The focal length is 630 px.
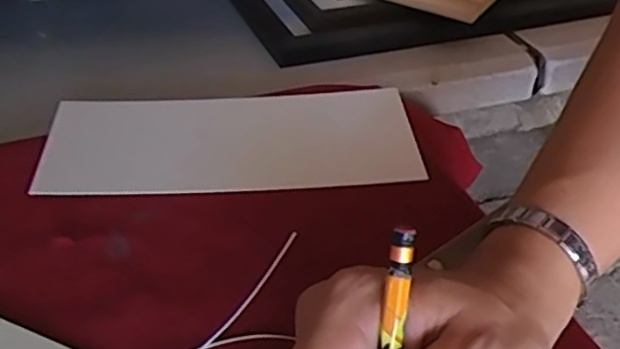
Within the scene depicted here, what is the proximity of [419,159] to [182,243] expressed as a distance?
145 millimetres

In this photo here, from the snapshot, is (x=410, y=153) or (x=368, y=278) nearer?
(x=368, y=278)

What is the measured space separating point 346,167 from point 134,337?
0.502 ft

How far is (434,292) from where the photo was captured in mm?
204

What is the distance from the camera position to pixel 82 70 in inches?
21.47

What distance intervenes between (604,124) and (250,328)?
181 millimetres

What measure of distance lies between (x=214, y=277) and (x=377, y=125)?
0.502 ft

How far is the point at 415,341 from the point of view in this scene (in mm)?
200

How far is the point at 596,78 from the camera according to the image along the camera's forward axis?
30.4cm

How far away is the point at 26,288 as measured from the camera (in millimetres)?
299

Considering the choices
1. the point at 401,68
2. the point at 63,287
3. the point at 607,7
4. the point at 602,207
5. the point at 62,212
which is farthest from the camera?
the point at 607,7

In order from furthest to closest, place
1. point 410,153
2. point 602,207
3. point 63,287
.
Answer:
1. point 410,153
2. point 63,287
3. point 602,207

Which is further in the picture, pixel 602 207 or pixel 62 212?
pixel 62 212

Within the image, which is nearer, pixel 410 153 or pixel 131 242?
pixel 131 242

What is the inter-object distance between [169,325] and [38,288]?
69 mm

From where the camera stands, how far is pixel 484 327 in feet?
0.644

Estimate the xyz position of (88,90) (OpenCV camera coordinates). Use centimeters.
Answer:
(-19.1, -7.2, 54.4)

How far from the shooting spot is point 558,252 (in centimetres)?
24.5

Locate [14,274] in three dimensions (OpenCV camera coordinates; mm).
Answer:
(-142, 48, 305)

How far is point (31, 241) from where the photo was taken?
1.050 ft

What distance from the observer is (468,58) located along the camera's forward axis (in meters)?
0.526

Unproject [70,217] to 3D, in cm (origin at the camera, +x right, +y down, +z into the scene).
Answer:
(-12.6, 2.3, 33.3)

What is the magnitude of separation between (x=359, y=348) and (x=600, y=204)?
0.130 metres
